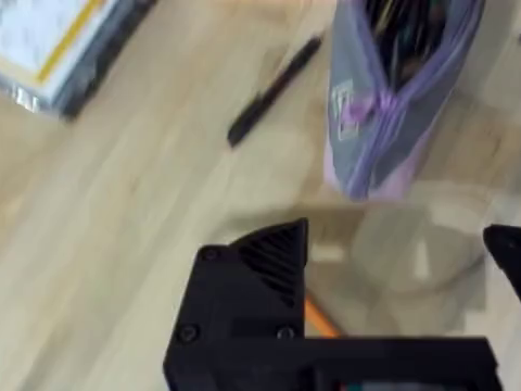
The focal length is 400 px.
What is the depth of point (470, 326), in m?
0.327
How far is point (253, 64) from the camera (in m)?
0.368
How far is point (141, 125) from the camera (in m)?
0.363
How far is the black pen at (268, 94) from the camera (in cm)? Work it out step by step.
Actual size ≈ 12.6 cm
Opposite edges: (229, 141), (318, 36)
Apparent size = √((318 - 229)² + (141 - 36)²) = 138 px
Distance = focal length · actual size / apparent size = 400 · 12.6 / 138 = 36.5 cm
